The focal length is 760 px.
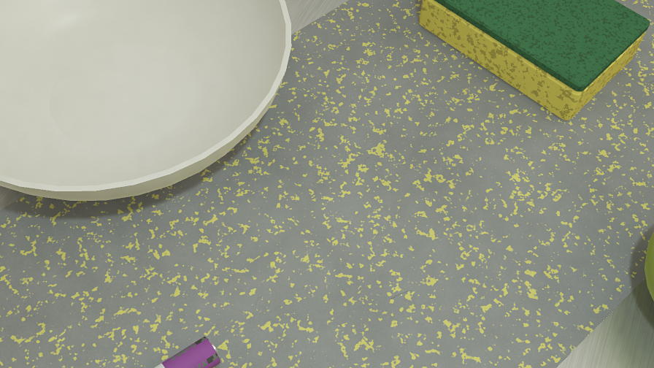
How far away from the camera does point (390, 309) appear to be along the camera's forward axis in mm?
375

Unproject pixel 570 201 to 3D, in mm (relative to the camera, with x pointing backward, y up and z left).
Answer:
(-415, -9, -132)

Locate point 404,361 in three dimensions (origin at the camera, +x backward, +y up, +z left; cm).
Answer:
(-36.1, -8.4, -3.6)

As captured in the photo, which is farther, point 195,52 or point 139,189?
point 195,52

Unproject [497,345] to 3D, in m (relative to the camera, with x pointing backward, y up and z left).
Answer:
(-0.366, -0.077, -0.082)

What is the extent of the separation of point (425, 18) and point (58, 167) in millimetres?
237

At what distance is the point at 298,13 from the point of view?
1.616ft

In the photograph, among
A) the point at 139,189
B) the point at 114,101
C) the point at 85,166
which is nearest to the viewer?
the point at 139,189

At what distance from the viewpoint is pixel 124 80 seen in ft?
1.474

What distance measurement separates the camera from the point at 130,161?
41.5 centimetres

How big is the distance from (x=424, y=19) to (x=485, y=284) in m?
0.182

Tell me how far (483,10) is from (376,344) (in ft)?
0.689

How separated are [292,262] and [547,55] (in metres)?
0.186

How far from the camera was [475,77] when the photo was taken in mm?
464

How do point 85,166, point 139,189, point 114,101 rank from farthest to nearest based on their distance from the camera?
point 114,101 > point 85,166 > point 139,189

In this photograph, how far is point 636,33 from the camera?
0.444m

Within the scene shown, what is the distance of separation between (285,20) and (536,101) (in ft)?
0.515

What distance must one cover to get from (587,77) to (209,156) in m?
0.214

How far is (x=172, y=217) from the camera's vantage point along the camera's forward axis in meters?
0.402

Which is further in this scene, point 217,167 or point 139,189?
point 217,167

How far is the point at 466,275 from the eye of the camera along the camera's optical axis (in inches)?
15.24

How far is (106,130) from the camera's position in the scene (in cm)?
42.8
